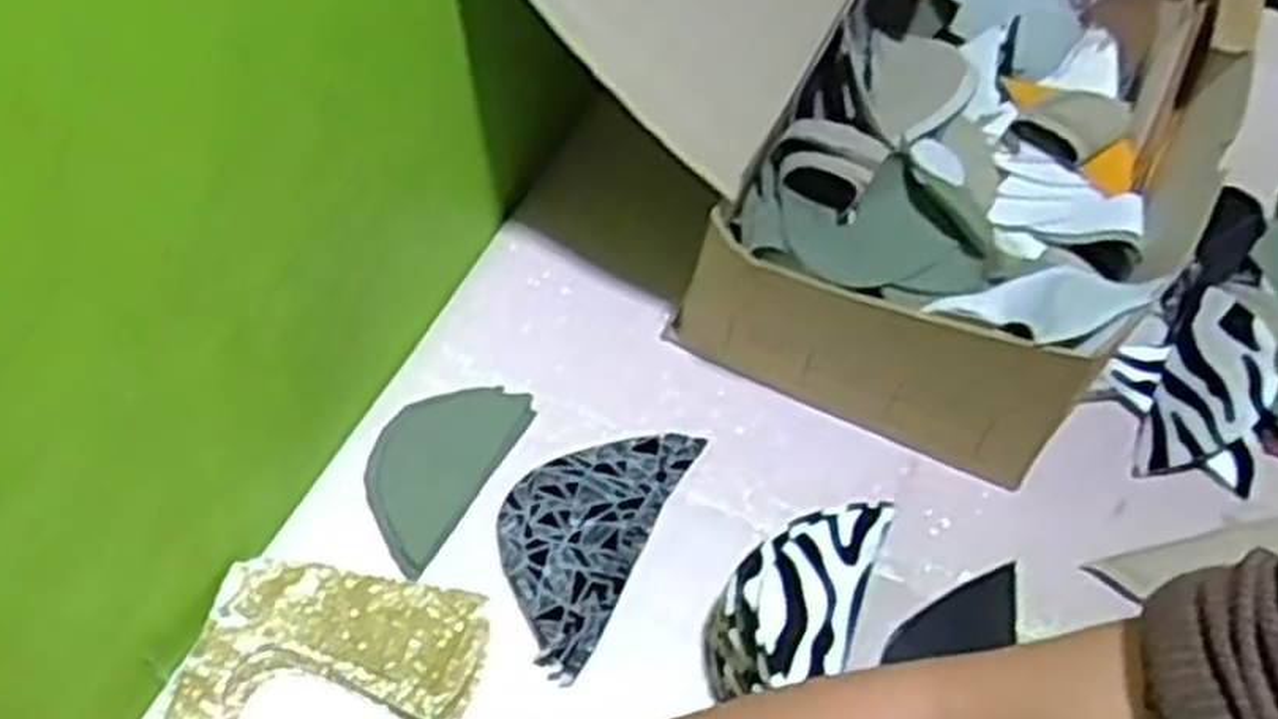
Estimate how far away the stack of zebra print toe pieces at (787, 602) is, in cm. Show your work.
Endpoints: (887, 504), (713, 700)
Real size ≈ 11.9 cm
Apparent size = √((887 − 713)² + (700 − 504)²) = 262 px
Focal length ≈ 1180 px
Distance from the camera = focal length × real size ÷ apparent size = 1180 × 11.9 ÷ 262 = 53.6 cm
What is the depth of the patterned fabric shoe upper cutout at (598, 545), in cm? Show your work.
Endpoints: (682, 433), (550, 680)
Real size ≈ 14.2 cm
Apparent size = √((682 − 550)² + (680 − 433)²) = 280 px
Distance from the camera = focal length × real size ÷ apparent size = 1180 × 14.2 ÷ 280 = 59.8 cm
